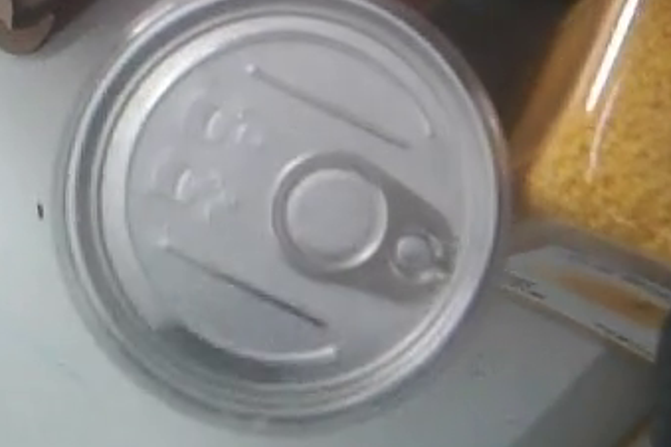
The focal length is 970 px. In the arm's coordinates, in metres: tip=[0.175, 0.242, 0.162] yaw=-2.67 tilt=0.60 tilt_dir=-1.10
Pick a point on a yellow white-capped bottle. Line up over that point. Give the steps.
Yellow white-capped bottle: at (646, 117)
Where the gripper would land: (317, 371)
Gap right in the image ≈ 0.052 m
Gap up in the image ≈ 0.040 m
Image right, in the arm's axes = (cos(yaw), sin(yaw)) = (cos(-2.67), sin(-2.67)) = (-0.891, -0.454)
Image up, in the arm's axes = (-sin(yaw), cos(yaw)) = (0.454, -0.891)
Move = gap right * image right + gap up * image up = 0.052 * (-0.891, -0.454) + 0.040 * (0.454, -0.891) = (-0.028, -0.059) m
Target = tip + move = (0.175, 0.242) + (-0.028, -0.059) = (0.147, 0.183) m
Length of the move = sqrt((-0.028)^2 + (-0.059)^2) = 0.065 m
Lined up already (within 0.02 m)? 0.065 >= 0.02, so no
